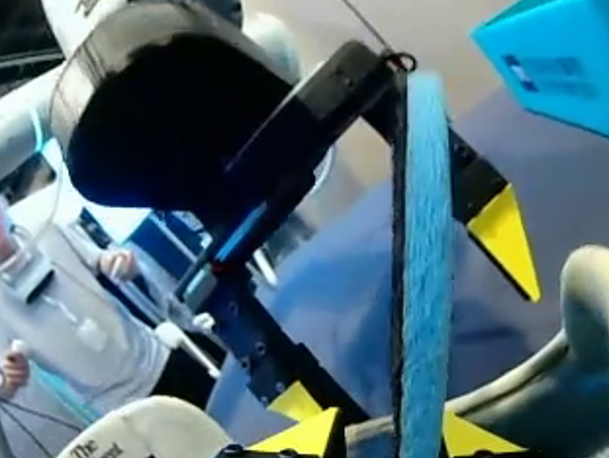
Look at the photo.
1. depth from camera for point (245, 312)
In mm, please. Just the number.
167
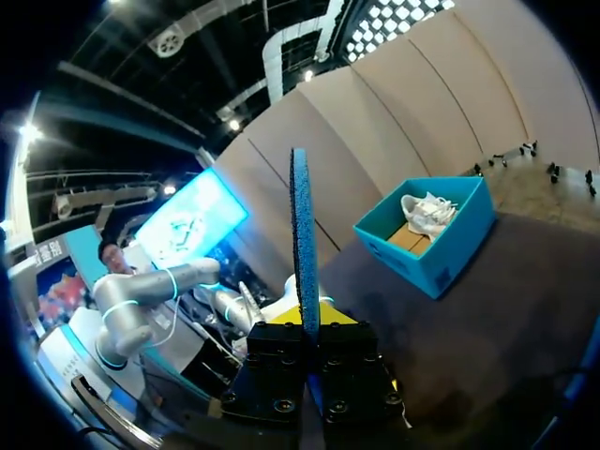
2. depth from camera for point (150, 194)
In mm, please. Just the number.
4376
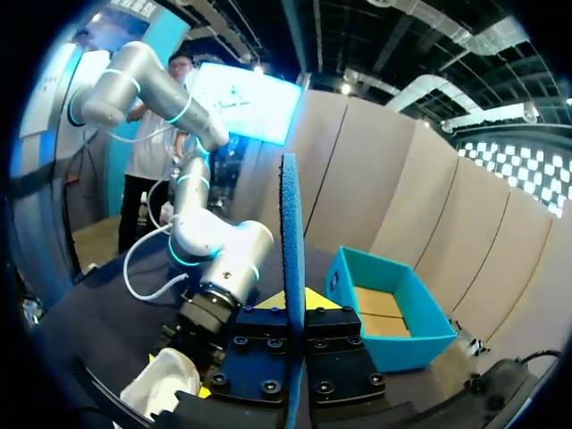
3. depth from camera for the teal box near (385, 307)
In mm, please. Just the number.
560
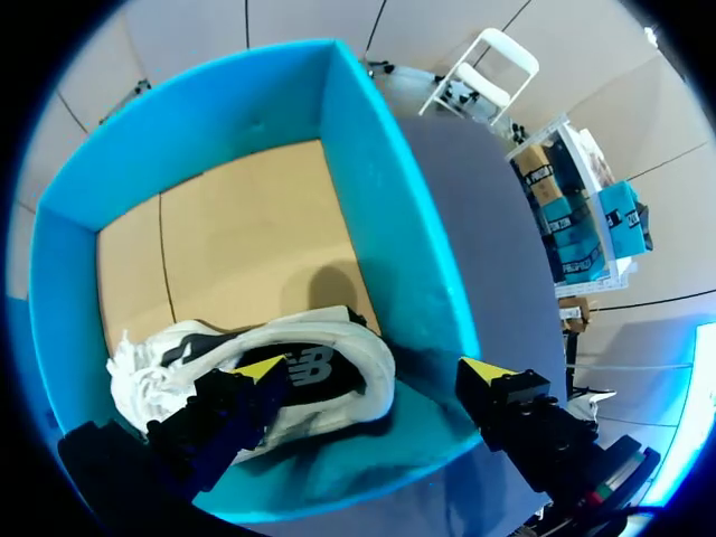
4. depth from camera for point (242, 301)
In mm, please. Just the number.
202
